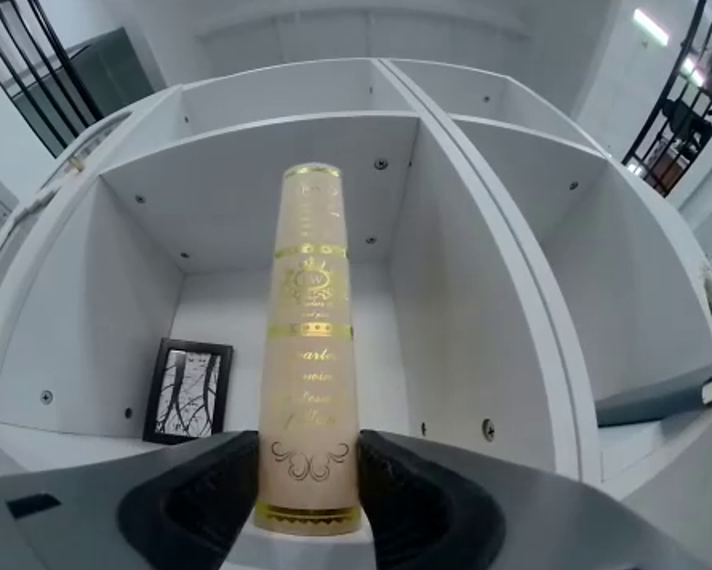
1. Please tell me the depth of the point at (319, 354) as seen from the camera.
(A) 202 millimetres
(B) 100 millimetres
B
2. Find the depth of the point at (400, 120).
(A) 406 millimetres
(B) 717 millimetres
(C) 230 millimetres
C
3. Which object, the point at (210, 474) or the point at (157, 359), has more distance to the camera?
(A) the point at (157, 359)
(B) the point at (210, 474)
A
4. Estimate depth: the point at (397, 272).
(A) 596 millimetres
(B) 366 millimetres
B
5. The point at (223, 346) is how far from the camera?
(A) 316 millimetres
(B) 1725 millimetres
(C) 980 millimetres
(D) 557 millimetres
A
